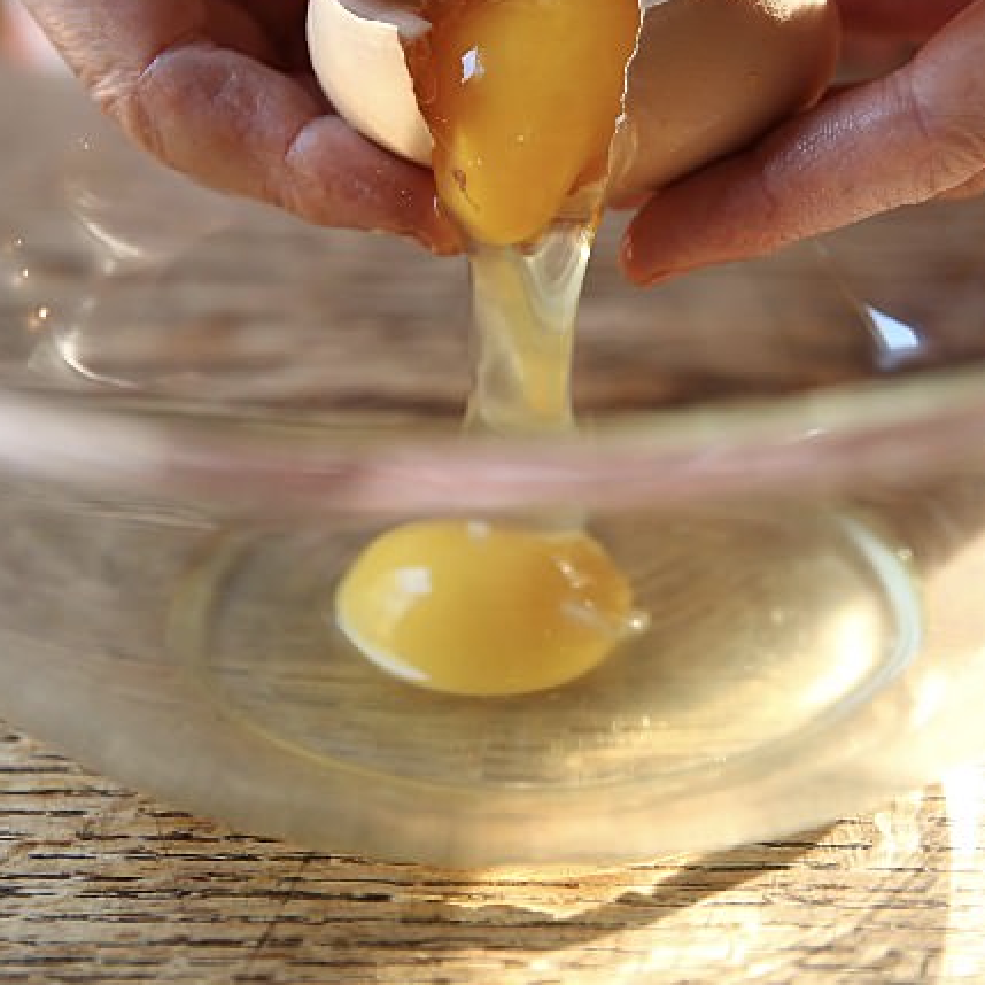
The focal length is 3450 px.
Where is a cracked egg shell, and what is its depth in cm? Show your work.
Pixel: (676, 42)
Endpoints: (311, 1), (832, 47)
Size in the image = sqrt((832 - 311)**2 + (47 - 1)**2) = 523 px
Physical size ~ 6.6 cm
Distance = focal length * physical size / size in the image = 3450 * 6.6 / 523 = 43.5 cm
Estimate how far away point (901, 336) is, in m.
0.490
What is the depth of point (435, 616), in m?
0.420
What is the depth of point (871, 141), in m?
0.424
